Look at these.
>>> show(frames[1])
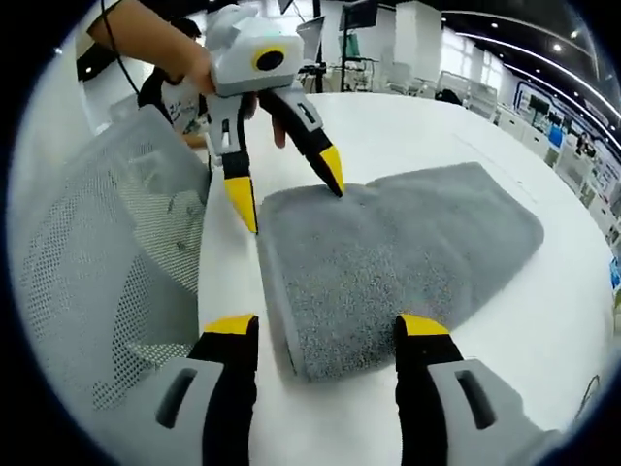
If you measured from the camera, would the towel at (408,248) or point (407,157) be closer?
the towel at (408,248)

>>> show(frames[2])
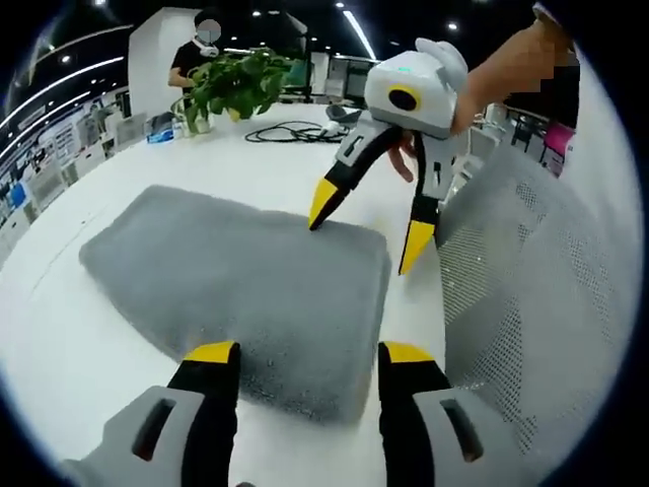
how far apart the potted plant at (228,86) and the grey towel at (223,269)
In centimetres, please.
approximately 57.9 centimeters

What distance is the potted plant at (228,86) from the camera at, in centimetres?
approximately 45.3 centimeters

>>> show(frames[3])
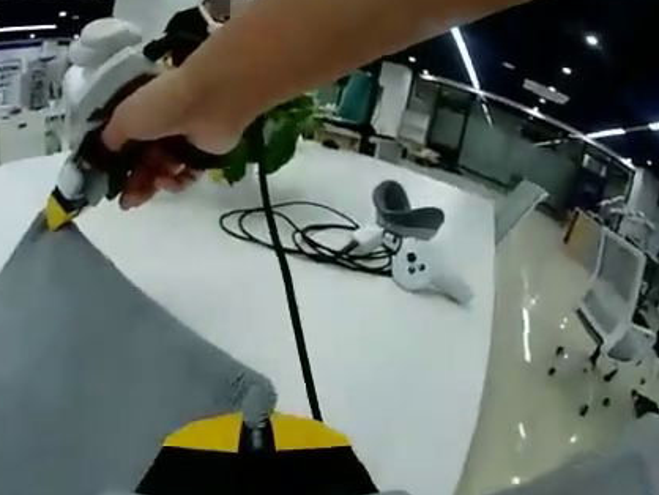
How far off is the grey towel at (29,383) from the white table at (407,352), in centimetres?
approximately 36.7 centimeters

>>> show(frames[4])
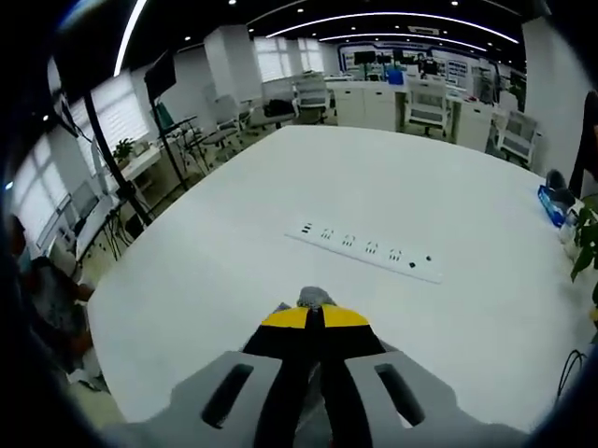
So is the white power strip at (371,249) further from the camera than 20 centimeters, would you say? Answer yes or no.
yes

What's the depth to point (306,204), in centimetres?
approximately 43.4 centimeters

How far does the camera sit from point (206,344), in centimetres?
approximately 22.7 centimeters

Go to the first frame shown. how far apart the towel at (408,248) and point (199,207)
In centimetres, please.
approximately 25.6 centimeters

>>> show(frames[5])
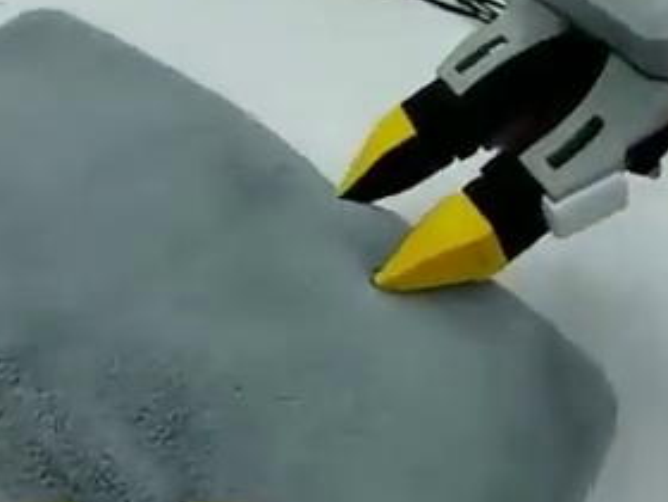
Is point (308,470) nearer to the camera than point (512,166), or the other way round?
point (308,470)

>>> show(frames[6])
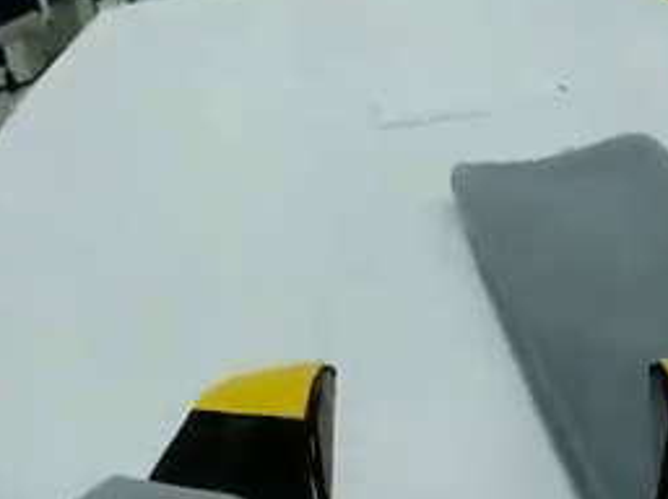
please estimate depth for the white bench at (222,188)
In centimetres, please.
approximately 47.0 centimeters

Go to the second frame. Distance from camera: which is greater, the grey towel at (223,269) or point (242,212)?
point (242,212)

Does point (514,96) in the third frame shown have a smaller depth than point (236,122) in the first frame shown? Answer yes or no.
no

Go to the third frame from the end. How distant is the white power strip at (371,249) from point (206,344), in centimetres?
approximately 31.0 centimeters

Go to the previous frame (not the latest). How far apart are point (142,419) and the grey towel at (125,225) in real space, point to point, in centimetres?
approximately 7.1 centimeters

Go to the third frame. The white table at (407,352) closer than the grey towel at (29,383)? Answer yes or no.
no

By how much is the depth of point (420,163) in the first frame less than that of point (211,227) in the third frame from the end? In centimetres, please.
13.1 centimeters

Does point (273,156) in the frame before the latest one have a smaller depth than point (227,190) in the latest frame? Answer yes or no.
yes

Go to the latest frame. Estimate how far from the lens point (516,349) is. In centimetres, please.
approximately 30.5 centimeters

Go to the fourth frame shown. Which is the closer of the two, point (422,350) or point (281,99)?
point (422,350)

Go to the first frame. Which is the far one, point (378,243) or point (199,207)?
point (199,207)

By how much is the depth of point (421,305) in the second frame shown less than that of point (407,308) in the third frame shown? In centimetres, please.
26.5 centimeters

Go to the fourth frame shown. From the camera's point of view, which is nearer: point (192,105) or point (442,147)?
point (442,147)

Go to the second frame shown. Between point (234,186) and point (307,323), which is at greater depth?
point (234,186)

